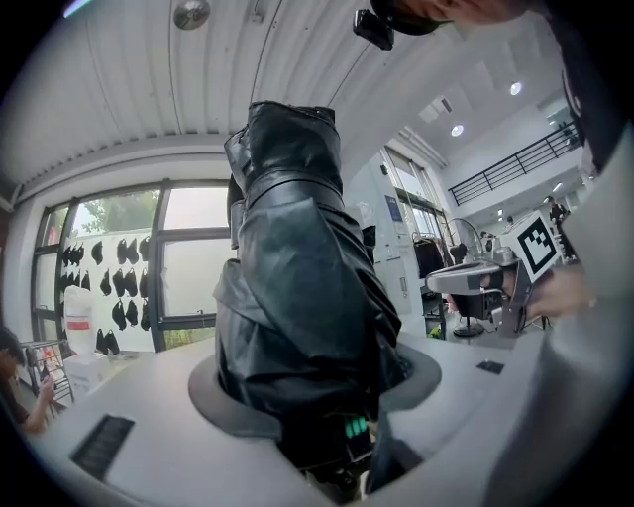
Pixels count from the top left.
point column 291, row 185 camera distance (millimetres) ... 89
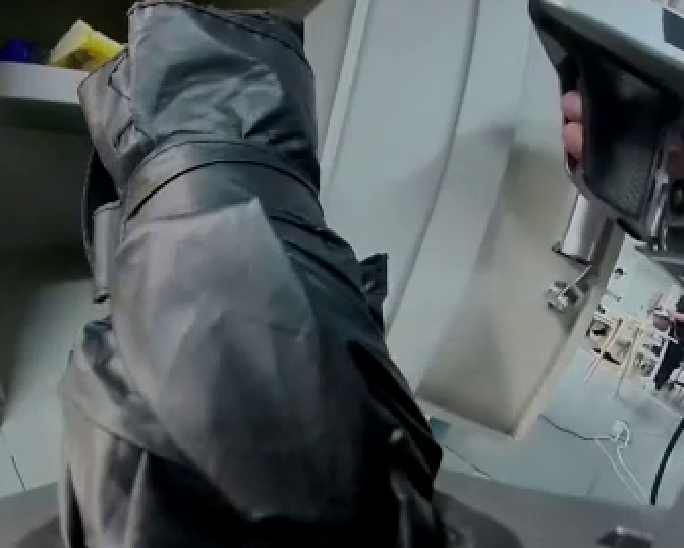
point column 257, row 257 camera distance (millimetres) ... 78
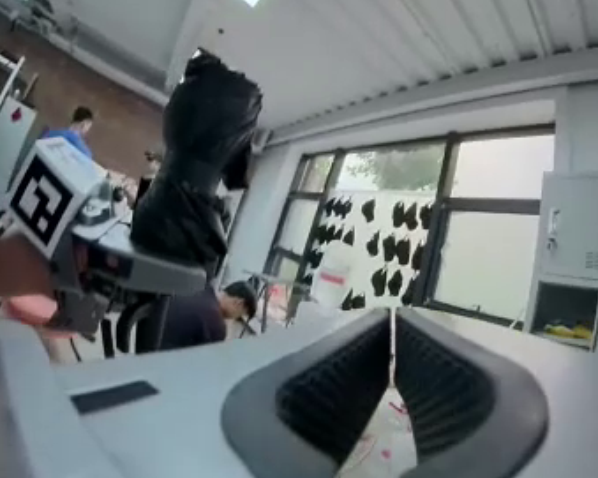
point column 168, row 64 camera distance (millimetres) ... 3230
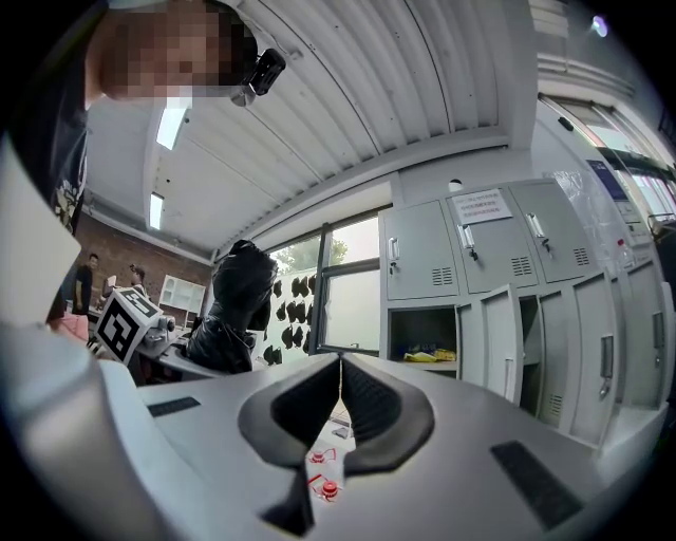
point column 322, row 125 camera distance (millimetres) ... 1169
